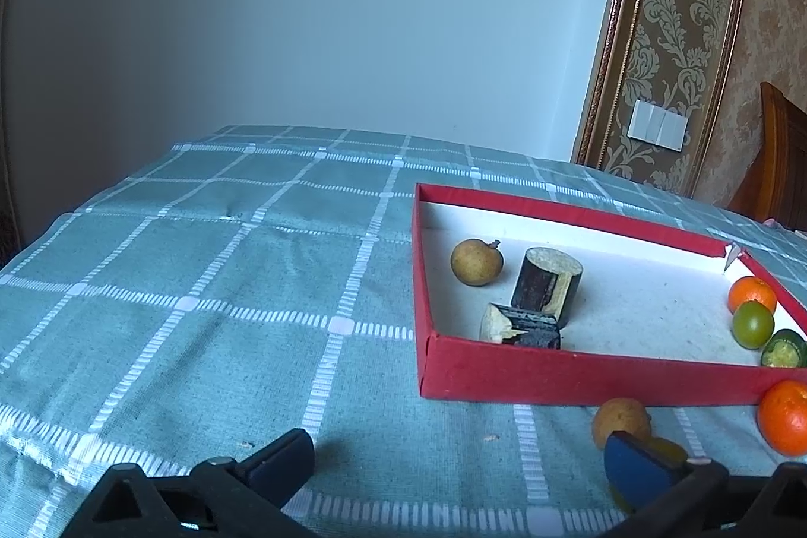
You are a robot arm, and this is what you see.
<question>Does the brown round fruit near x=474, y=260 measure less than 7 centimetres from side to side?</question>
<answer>yes</answer>
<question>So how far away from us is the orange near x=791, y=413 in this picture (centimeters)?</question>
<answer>18.6 centimetres</answer>
